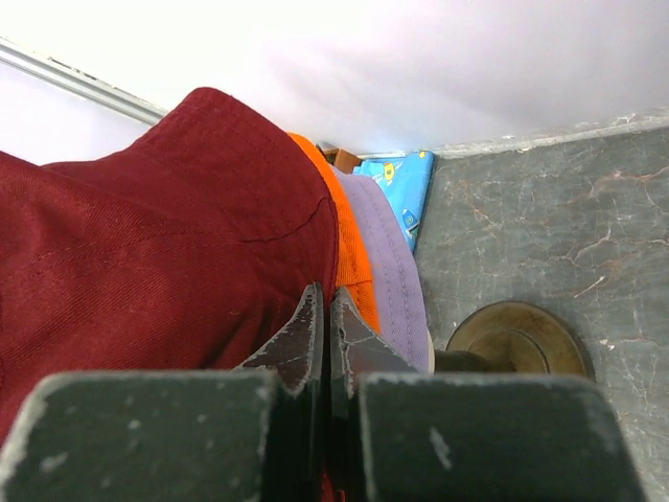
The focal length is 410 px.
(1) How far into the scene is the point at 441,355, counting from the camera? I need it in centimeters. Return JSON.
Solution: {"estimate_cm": 36.2}
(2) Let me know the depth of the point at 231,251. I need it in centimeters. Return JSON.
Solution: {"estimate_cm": 13.5}
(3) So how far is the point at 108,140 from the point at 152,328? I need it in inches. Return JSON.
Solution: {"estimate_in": 29.5}
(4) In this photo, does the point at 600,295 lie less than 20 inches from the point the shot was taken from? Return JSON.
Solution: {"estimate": true}
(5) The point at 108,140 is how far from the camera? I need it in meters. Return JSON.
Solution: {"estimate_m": 0.732}
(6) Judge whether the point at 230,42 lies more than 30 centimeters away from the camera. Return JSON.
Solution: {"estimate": true}
